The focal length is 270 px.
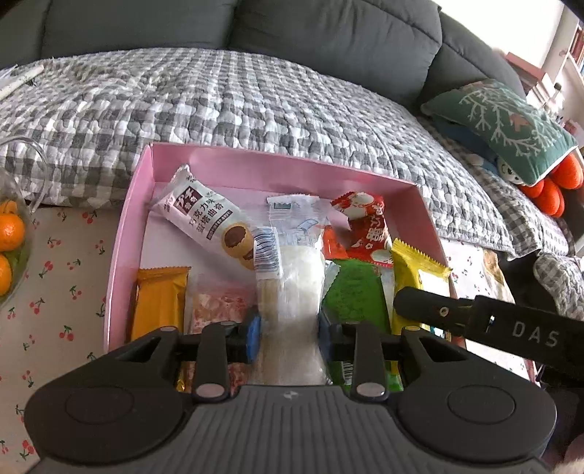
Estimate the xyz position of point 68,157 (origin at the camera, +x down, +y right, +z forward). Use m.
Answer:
(-0.086, -0.209, 0.183)

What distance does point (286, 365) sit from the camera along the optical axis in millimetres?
126

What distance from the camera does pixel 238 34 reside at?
510mm

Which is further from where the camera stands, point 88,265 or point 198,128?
point 198,128

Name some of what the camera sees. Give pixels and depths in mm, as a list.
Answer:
- green packet [356, 291]: 169 mm
- orange bar [158, 302]: 150 mm
- pink box [134, 204]: 161 mm
- red packet [368, 226]: 219 mm
- green cushion [504, 123]: 462 mm
- white cookie packet [208, 218]: 175 mm

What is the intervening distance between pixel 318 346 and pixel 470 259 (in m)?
0.333

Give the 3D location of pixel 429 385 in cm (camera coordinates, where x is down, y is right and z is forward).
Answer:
(3.6, 3.6, 5.7)

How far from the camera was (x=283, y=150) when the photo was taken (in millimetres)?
256

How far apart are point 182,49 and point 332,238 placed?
1.905ft

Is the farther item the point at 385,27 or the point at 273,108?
the point at 385,27

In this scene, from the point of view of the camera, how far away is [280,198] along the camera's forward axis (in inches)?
9.22

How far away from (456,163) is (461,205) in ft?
0.545

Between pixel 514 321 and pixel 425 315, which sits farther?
pixel 425 315

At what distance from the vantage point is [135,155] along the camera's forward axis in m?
0.204

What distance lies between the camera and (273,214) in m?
0.225

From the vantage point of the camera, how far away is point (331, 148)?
0.276 meters

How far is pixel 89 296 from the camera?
171 mm

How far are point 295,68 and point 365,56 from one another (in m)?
0.203
